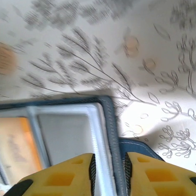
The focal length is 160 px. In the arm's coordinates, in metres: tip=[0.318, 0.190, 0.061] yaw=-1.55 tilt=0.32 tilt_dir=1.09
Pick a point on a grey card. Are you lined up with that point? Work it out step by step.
Grey card: pixel (63, 139)
Going straight down, the gripper lands at: (125, 123)
Error right in the picture ≈ -0.055 m
Error up in the picture ≈ -0.018 m
Picture right, in the arm's axes = (cos(yaw), sin(yaw)) = (cos(-1.55), sin(-1.55)) = (0.021, -1.000)
Picture up, in the arm's axes = (-sin(yaw), cos(yaw)) = (1.000, 0.021)
Move = error right · picture right + error up · picture up = -0.055 · (0.021, -1.000) + (-0.018) · (1.000, 0.021) = (-0.019, 0.055) m
Goal = tip + move = (0.318, 0.190) + (-0.019, 0.055) = (0.299, 0.245) m
Distance to move = √((-0.019)² + 0.055²) = 0.058 m
Lined up (within 0.02 m)? 0.058 ≥ 0.02, so no
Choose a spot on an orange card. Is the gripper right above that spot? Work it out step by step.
Orange card: pixel (12, 144)
Going straight down, the gripper lands at: (125, 123)
Error right in the picture ≈ -0.115 m
Error up in the picture ≈ -0.031 m
Picture right, in the arm's axes = (cos(yaw), sin(yaw)) = (cos(-1.55), sin(-1.55)) = (0.021, -1.000)
Picture up, in the arm's axes = (-sin(yaw), cos(yaw)) = (1.000, 0.021)
Move = error right · picture right + error up · picture up = -0.115 · (0.021, -1.000) + (-0.031) · (1.000, 0.021) = (-0.033, 0.114) m
Goal = tip + move = (0.318, 0.190) + (-0.033, 0.114) = (0.285, 0.304) m
Distance to move = √((-0.033)² + 0.114²) = 0.119 m
Lined up (within 0.02 m)? 0.119 ≥ 0.02, so no
